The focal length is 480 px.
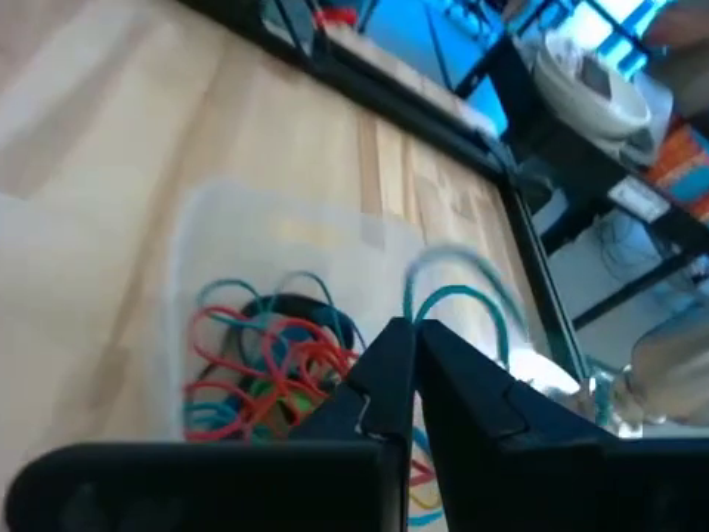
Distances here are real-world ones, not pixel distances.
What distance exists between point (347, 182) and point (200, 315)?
0.669 ft

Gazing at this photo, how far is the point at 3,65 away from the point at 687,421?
434 mm

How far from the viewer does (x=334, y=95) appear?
500 millimetres

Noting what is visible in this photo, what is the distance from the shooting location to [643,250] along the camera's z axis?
341.1 cm

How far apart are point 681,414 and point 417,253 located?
0.735 ft

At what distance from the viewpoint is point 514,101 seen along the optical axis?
1.162m

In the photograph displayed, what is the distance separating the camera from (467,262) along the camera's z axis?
45.0cm

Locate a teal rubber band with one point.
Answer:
(464,274)

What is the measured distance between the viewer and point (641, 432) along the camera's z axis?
271mm

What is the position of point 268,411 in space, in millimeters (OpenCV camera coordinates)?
(-38, 65, 217)

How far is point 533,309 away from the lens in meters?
0.467

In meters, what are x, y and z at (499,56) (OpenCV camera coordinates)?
(0.405, -0.581, 1.307)

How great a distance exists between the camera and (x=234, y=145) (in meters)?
0.361

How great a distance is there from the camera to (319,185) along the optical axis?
392 mm

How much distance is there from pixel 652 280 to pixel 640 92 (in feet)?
2.341

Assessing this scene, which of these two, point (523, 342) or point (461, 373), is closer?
point (461, 373)

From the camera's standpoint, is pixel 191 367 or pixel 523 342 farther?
pixel 523 342

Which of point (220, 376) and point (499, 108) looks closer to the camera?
point (220, 376)
